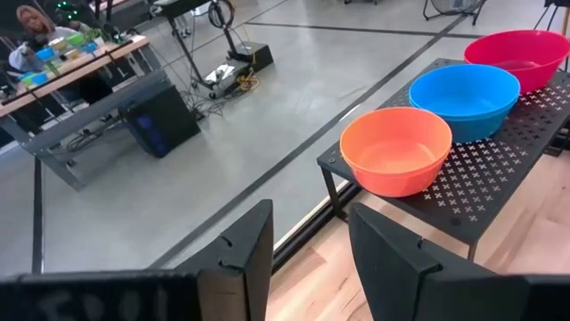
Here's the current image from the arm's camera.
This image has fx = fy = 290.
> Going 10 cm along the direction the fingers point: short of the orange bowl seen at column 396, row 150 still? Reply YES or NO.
YES
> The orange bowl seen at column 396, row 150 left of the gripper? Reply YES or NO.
NO
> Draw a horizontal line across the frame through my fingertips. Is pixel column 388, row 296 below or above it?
below
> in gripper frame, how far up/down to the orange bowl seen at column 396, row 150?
5.4 cm down
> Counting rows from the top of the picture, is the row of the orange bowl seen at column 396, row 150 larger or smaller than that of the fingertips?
smaller
